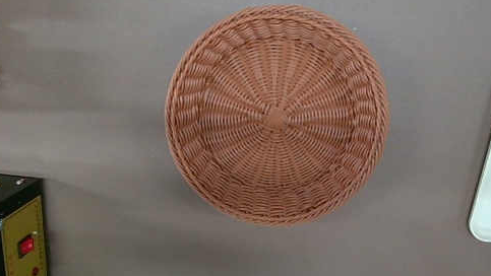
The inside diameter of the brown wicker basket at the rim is 272 millimetres.
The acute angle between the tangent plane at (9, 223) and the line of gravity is 3 degrees.
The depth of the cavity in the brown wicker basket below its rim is 45 millimetres.
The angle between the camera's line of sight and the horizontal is 76 degrees.
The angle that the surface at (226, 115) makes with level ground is 1 degree.
